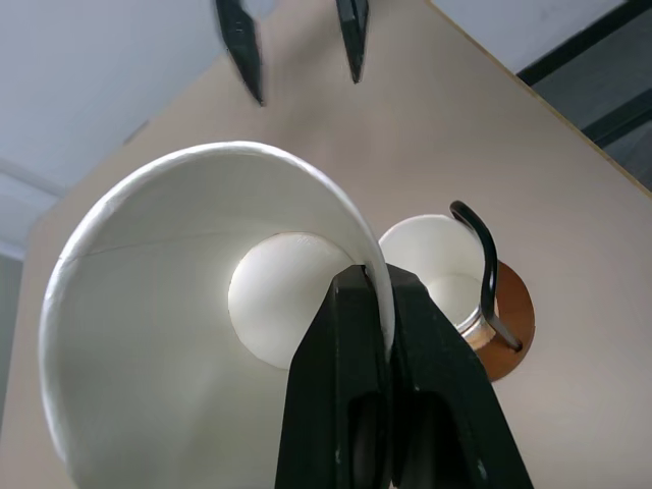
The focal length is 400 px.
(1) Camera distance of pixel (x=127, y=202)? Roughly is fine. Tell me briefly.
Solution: Close to 7 centimeters.
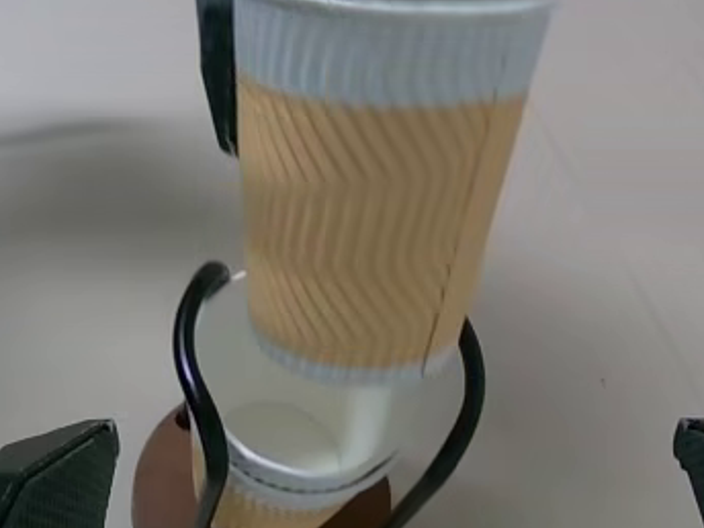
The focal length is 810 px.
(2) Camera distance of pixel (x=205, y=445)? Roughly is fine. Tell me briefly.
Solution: Close to 22 centimeters.
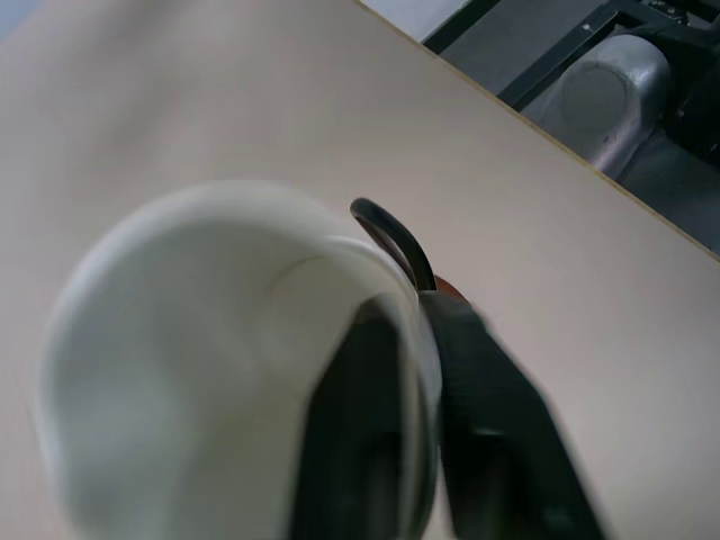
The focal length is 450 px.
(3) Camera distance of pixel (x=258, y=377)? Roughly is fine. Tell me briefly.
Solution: Close to 13 centimeters.
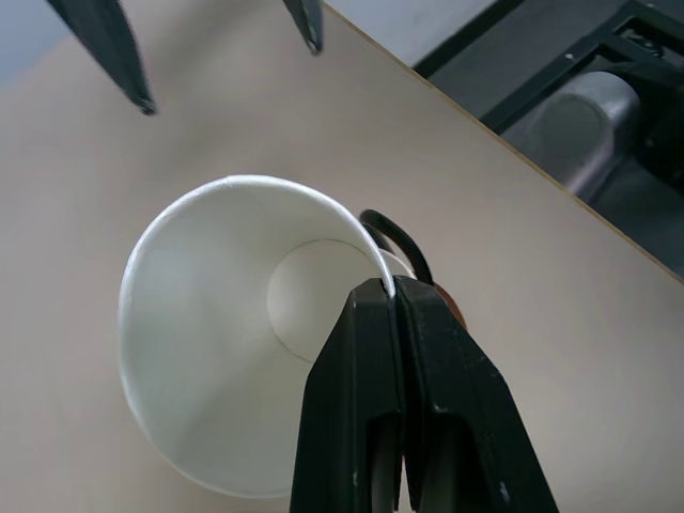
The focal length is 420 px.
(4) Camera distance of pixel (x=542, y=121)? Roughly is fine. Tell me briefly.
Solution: Close to 43 centimeters.
